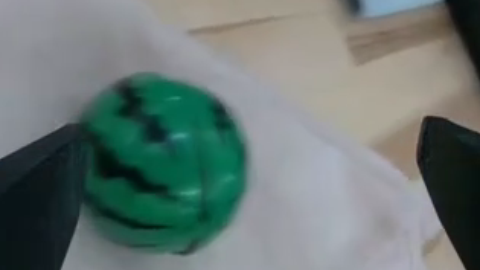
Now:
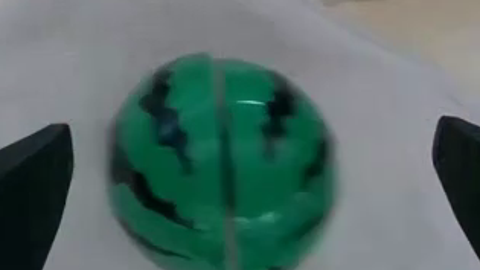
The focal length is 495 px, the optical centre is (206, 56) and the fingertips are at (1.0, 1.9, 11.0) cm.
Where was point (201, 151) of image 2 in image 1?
[183, 146]
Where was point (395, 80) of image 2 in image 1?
[243, 92]
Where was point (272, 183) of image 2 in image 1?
[228, 165]
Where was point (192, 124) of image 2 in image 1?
[173, 126]
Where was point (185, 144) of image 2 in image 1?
[169, 141]
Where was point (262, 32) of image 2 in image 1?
[153, 57]
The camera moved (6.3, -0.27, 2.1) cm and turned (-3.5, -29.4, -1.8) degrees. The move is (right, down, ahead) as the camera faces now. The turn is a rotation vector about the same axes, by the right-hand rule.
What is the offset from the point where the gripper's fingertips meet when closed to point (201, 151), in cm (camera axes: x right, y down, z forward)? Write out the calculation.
In image 1: (183, 146)
Lens distortion: small
Corrected for the turn = (183, 146) rotated by (3.5, 29.4, 1.8) degrees = (451, 126)
Shift in x = 451 - 201 = 250 px
Pixels from centre = 451 - 206 = 245 px
Depth = (focal length * move right - pixels from centre * move ahead) / shift = (495 * 6.3 - 245 * 2.1) / 250 = (3118.5 - 514.5) / 250 = 2604 / 250 = 10.4 cm
Right of the camera = (x - centre x) * depth / focal length = (201 - 206) * 10.4 / 495 = -0.1 cm
Down from the camera = (y - centre y) * depth / focal length = (151 - 56) * 10.4 / 495 = 2.0 cm
Offset = (right, down, depth) - fingertips = (-0.1, 2.0, 10.4) - (1.0, 1.9, 11.0) = (-1.1, 0.1, -0.6) cm
Between the fingers? yes
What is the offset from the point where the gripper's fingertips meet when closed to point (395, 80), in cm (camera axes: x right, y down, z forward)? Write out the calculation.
In image 1: (243, 92)
Lens distortion: small
Corrected for the turn = (243, 92) rotated by (3.5, 29.4, 1.8) degrees = (534, 71)
Shift in x = 534 - 395 = 139 px
Pixels from centre = 534 - 206 = 328 px
Depth = (focal length * move right - pixels from centre * move ahead) / shift = (495 * 6.3 - 328 * 2.1) / 139 = (3118.5 - 688.8) / 139 = 2429.7 / 139 = 17.5 cm
Right of the camera = (x - centre x) * depth / focal length = (395 - 206) * 17.5 / 495 = 6.7 cm
Down from the camera = (y - centre y) * depth / focal length = (80 - 56) * 17.5 / 495 = 0.8 cm
Offset = (right, down, depth) - fingertips = (6.7, 0.8, 17.5) - (1.0, 1.9, 11.0) = (5.7, -1.1, 6.5) cm
Between the fingers? no
